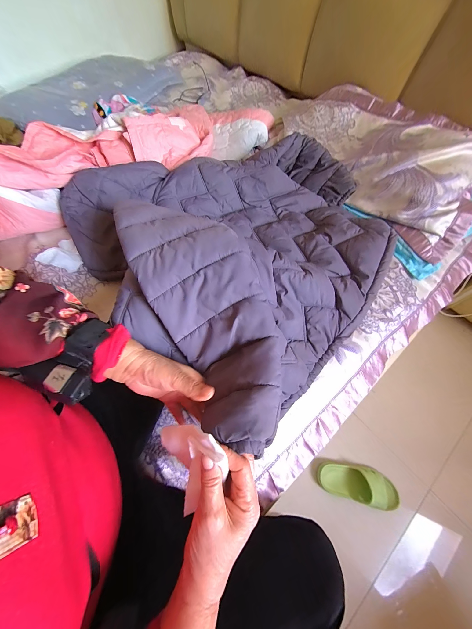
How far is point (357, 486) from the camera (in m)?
0.649
